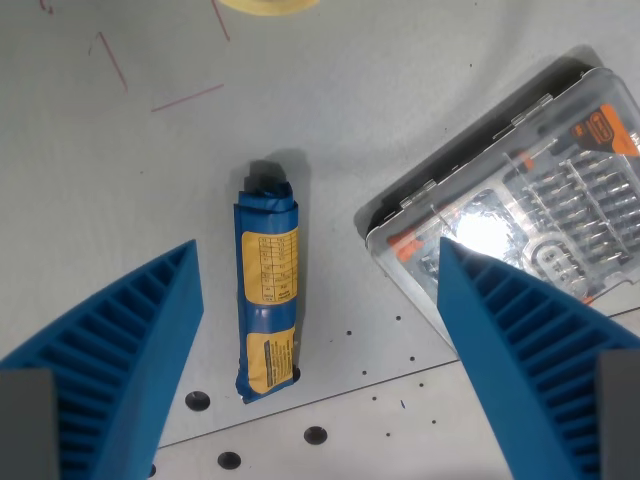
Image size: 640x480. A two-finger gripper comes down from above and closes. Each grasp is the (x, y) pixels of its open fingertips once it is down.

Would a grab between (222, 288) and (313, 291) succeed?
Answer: Yes

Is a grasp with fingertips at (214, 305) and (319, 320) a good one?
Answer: Yes

